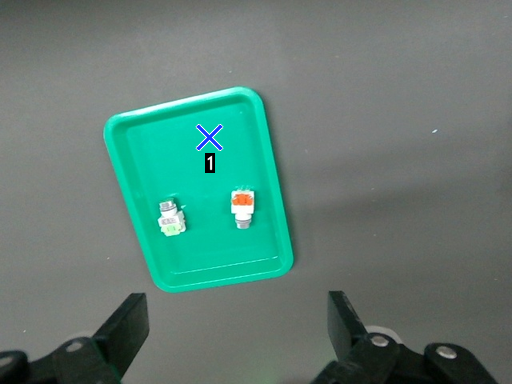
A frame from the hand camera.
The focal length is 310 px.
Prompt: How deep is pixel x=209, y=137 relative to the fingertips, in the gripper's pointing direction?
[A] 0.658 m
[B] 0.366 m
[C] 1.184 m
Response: [B]

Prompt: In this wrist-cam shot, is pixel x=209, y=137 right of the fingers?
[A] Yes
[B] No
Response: [B]

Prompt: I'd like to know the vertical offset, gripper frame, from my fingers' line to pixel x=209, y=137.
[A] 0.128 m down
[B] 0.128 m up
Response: [B]

